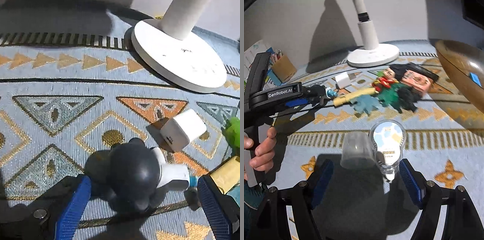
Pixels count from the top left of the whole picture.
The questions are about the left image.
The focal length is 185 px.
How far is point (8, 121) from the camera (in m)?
0.12
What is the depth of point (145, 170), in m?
0.11
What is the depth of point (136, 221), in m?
0.12
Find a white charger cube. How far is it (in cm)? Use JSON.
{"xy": [182, 131], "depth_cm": 14.9}
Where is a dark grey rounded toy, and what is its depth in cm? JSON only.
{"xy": [132, 171], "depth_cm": 10.6}
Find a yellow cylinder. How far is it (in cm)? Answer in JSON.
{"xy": [228, 173], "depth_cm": 16.1}
